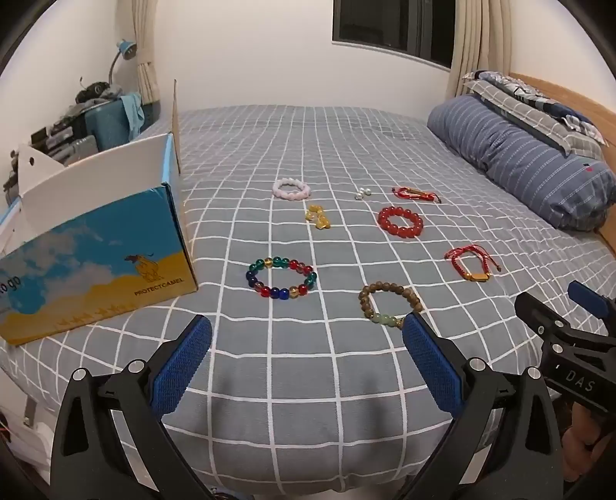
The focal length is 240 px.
farther target (pixel (225, 420), pixel (218, 285)): Pixel (218, 285)
front-most of pixel (222, 389), pixel (166, 123): Pixel (222, 389)
distance from camera to pixel (302, 417): 135 millimetres
range to pixel (337, 284): 236 millimetres
Euclidean pixel (218, 285)–pixel (322, 387): 138 millimetres
pixel (322, 387) distance from viewpoint: 152 millimetres
